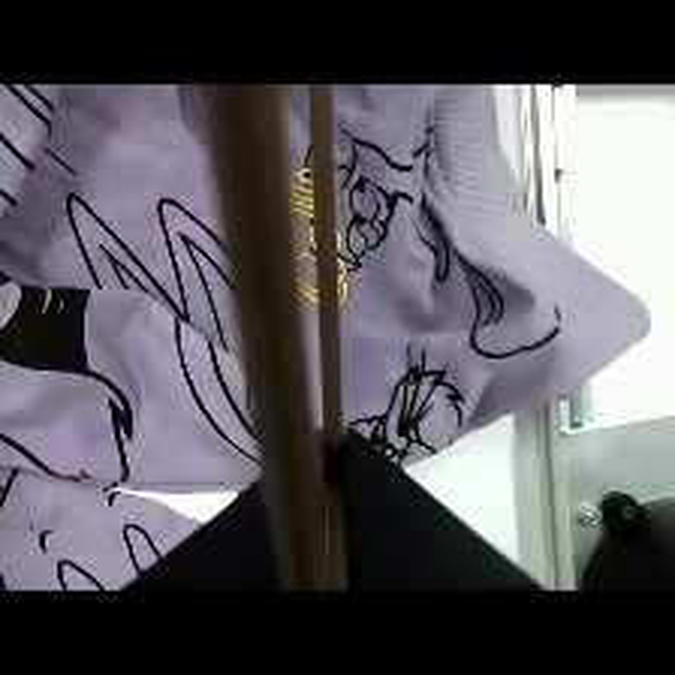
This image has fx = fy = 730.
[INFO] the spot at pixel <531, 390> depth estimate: 26.1 cm
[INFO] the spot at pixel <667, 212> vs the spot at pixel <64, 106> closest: the spot at pixel <64, 106>
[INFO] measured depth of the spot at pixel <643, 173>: 34.0 cm
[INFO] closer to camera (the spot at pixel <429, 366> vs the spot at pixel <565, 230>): the spot at pixel <429, 366>
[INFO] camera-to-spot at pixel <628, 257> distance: 34.1 cm
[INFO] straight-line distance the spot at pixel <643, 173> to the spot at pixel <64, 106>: 25.8 cm
